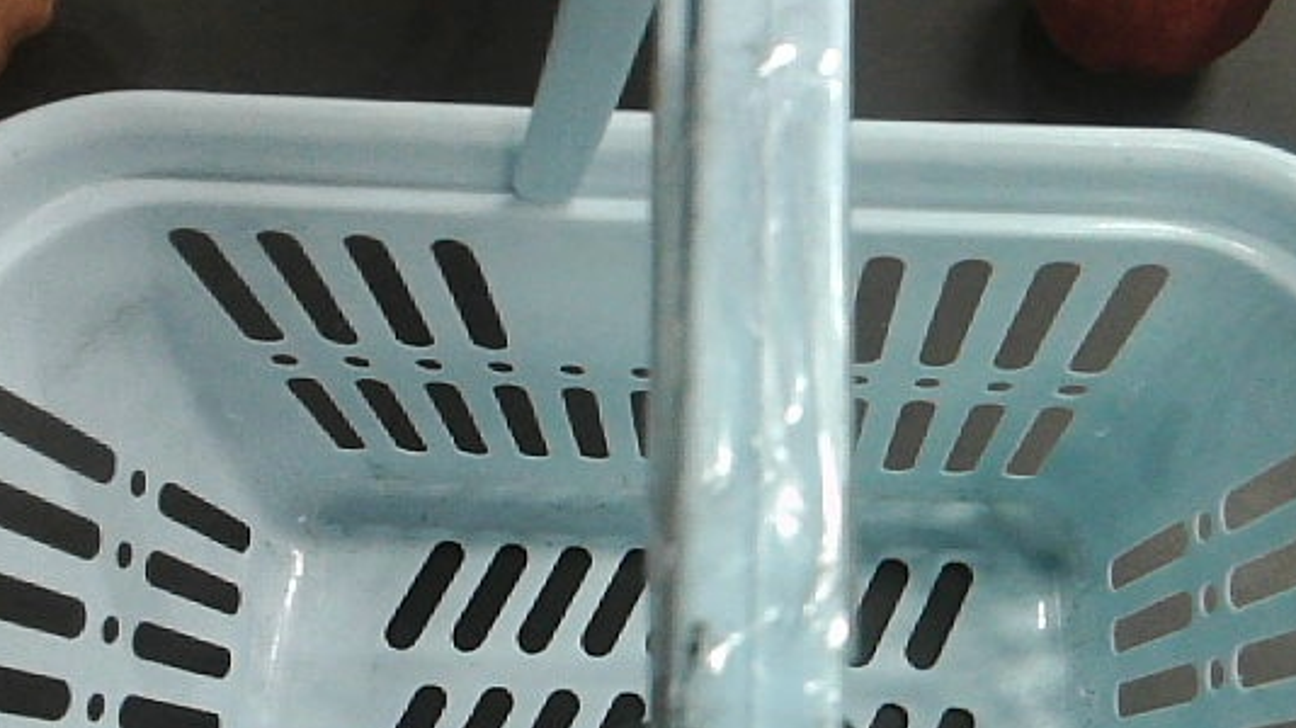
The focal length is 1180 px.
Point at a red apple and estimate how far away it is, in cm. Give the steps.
Location: (1122, 20)
Edges: (1042, 23), (1258, 23)
Size in the image = 1258 - 1042 = 216 px
Real size ≈ 6.3 cm
Distance from the camera = focal length × real size / size in the image = 1180 × 6.3 / 216 = 34.4 cm
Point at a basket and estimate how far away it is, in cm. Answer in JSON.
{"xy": [1192, 673], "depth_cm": 26.7}
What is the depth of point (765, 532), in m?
0.085
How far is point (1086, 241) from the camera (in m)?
0.220
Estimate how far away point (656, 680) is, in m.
0.084
